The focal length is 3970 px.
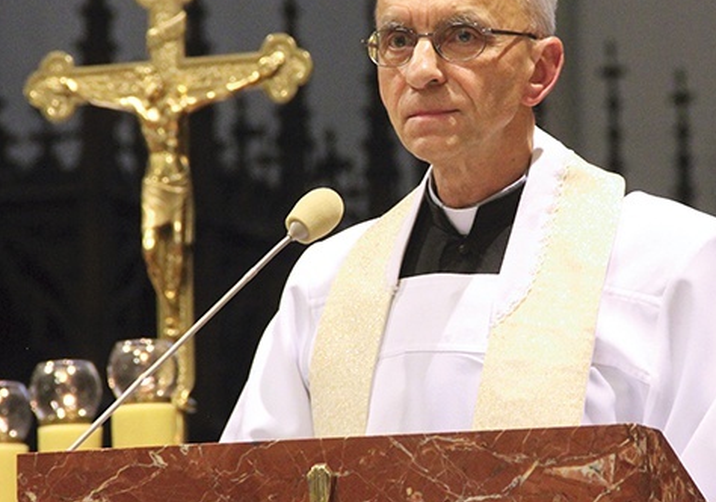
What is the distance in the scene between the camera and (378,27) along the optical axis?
7.19 metres

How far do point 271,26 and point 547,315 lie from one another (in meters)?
7.57

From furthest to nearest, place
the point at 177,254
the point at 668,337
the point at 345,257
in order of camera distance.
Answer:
the point at 177,254
the point at 345,257
the point at 668,337

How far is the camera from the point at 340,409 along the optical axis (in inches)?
285

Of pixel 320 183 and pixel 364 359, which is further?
pixel 320 183

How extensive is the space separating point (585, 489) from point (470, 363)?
206cm

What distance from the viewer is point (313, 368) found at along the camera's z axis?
751 centimetres

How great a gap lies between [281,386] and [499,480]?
2.50 meters

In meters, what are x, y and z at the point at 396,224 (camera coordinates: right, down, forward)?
(0.08, -0.05, 7.85)

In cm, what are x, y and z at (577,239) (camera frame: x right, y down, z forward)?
(41, -2, 735)

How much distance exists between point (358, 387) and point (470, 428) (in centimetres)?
36

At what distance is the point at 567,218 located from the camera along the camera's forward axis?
7456 mm

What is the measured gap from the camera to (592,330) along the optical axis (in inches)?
274

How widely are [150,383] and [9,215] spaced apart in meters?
6.39

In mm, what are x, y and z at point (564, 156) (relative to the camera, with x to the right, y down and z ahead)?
(401, -184, 7717)

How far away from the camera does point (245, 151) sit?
573 inches

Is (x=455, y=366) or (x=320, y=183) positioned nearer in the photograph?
(x=455, y=366)

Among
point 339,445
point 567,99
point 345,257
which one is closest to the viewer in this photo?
point 339,445

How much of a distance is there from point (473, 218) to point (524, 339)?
464 mm

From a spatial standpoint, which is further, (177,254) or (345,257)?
(177,254)

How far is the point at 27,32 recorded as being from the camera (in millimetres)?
15182

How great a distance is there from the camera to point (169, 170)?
33.2ft

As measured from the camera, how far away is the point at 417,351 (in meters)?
7.24
